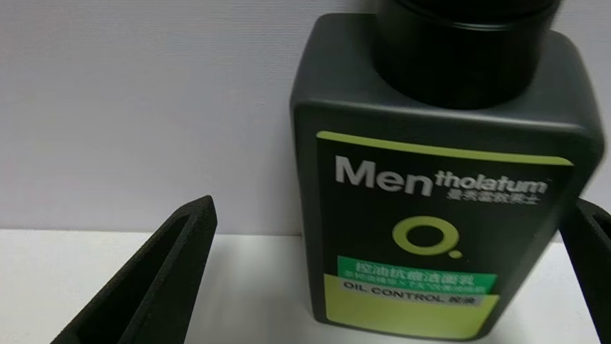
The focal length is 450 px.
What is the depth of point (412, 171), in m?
0.097
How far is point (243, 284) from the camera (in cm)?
18.1
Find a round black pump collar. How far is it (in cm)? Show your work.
Pixel: (463, 61)
Opposite edges: (373, 43), (543, 43)
Apparent span = 543 - 373 = 170 px
Actual span ~ 3.3 cm
Depth = focal length * actual span / apparent span = 450 * 3.3 / 170 = 8.7 cm
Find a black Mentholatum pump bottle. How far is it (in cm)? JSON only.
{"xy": [412, 219], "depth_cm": 10.9}
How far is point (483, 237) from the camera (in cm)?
11.1
